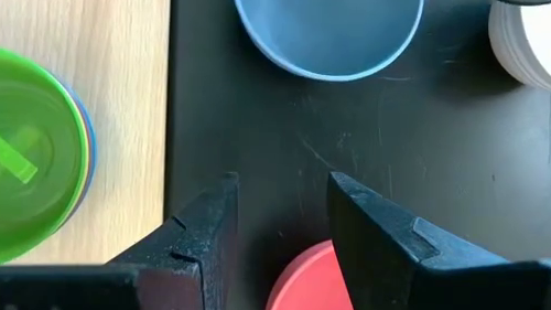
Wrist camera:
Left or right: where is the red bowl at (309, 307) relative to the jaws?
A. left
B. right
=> B
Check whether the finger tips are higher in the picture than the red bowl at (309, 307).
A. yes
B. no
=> A
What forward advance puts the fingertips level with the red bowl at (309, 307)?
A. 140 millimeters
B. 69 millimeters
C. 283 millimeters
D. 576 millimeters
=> A
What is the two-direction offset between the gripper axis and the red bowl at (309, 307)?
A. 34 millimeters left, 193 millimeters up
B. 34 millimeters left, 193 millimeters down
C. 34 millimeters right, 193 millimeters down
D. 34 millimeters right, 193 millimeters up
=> C
